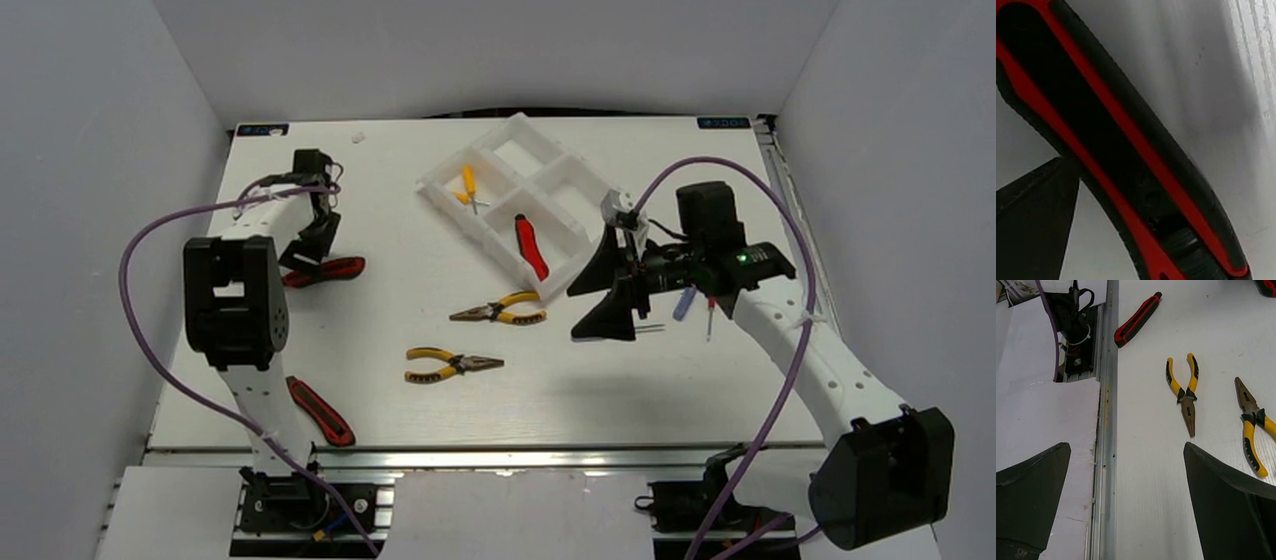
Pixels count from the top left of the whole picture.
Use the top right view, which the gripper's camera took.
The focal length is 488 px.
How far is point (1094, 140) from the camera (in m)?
0.142
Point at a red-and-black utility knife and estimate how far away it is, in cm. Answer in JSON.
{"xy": [1103, 141], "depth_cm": 14.3}
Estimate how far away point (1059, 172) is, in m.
0.138
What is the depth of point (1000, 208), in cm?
10.2
